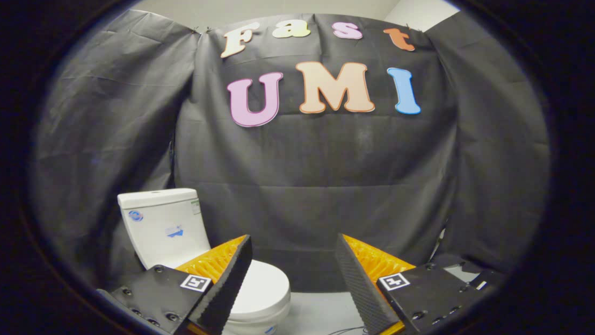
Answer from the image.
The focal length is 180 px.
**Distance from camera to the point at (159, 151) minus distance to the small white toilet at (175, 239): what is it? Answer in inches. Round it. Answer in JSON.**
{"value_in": 7}

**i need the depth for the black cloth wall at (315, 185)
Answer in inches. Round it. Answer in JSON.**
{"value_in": 31}

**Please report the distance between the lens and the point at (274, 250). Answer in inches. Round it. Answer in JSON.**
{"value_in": 32}

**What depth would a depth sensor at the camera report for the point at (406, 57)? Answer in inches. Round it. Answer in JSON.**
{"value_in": 26}

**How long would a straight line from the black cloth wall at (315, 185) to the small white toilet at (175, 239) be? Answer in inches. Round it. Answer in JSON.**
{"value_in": 27}

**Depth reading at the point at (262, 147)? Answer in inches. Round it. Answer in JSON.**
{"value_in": 31}

